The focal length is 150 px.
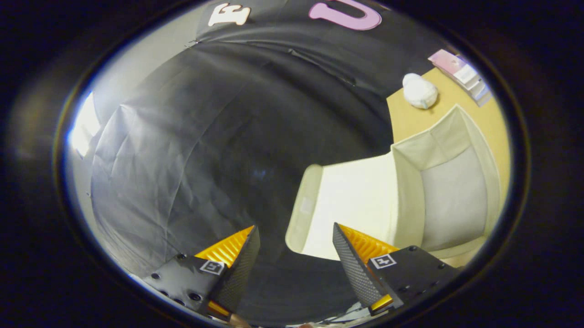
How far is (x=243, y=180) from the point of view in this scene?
1.583 ft

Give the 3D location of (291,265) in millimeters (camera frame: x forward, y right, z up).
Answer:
(427, -17, -389)

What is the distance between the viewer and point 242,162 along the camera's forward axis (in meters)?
0.487

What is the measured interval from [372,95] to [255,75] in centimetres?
64.1

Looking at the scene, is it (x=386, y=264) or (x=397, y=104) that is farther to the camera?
(x=397, y=104)

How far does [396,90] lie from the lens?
0.573 m

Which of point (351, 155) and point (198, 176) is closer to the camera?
point (198, 176)

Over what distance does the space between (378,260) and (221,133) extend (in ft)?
1.850

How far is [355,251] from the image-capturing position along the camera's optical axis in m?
0.084

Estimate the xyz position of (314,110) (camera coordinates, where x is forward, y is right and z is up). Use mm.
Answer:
(581, 77, 284)

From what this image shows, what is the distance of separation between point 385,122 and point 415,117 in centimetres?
39.3

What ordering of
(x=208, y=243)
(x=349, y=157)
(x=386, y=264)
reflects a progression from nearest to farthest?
(x=386, y=264) < (x=208, y=243) < (x=349, y=157)

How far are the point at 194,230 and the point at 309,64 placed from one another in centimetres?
101.2

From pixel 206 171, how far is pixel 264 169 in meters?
0.206

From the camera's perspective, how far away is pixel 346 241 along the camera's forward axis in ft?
0.330

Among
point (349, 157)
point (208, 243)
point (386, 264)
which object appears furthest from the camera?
point (349, 157)

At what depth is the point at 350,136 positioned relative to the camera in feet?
1.969

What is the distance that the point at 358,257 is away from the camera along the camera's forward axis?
7.5 cm

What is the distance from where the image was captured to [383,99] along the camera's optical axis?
0.675 metres

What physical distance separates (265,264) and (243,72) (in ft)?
2.972

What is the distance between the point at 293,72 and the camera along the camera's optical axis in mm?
599

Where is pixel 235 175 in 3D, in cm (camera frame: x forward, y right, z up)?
(47.7, -20.6, -2.2)

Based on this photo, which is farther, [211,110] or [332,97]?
[332,97]
